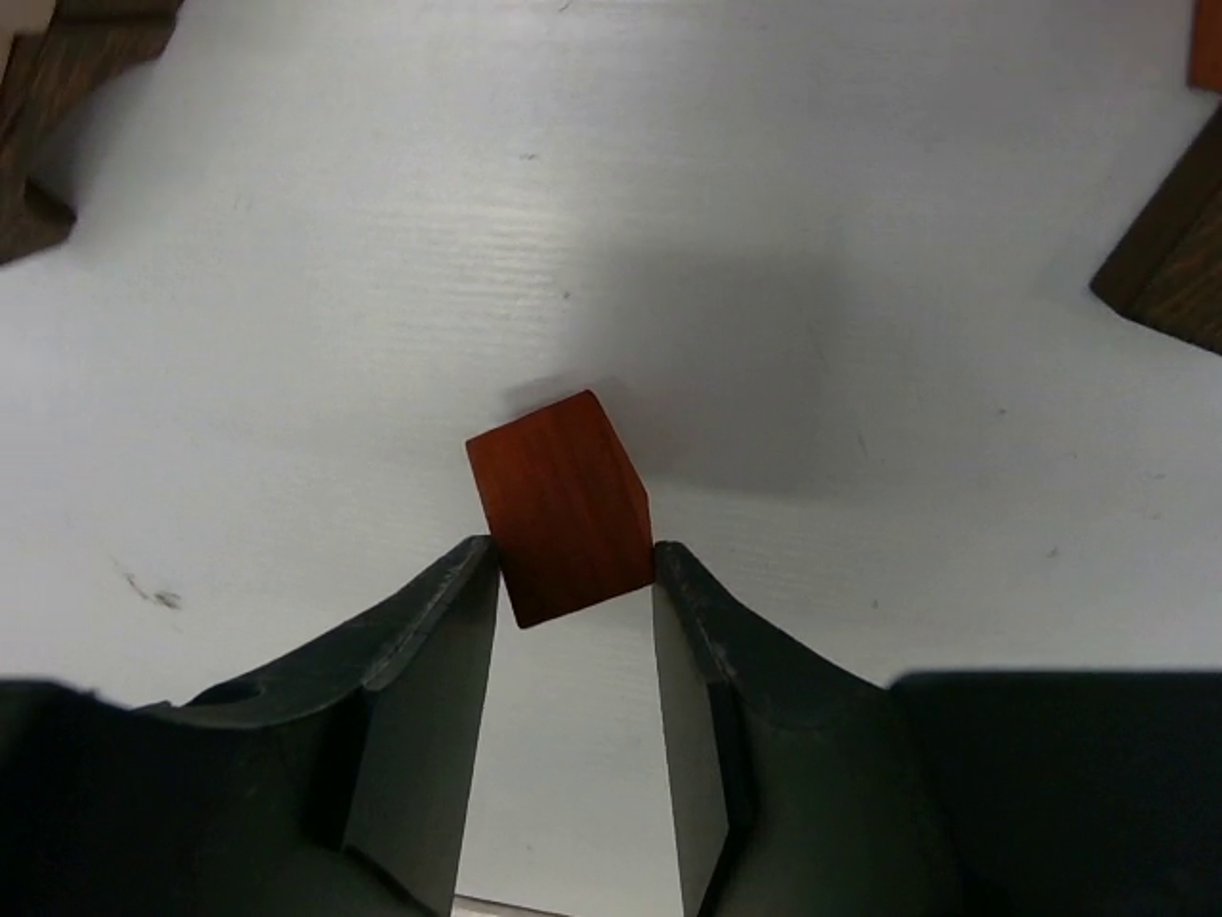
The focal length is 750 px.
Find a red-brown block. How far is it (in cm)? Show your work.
Pixel: (562, 491)
Endpoints: (534, 414), (597, 602)
Size in the image = sqrt((597 - 534)^2 + (602 - 414)^2) = 198 px
Actual size ≈ 4.0 cm
Depth = focal length * actual size / size in the image = 750 * 4.0 / 198 = 15.2 cm
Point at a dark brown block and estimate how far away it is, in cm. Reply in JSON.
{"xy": [1159, 277], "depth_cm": 11.5}
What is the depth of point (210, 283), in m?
0.157
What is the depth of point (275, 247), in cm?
15.1
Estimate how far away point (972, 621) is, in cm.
17.4
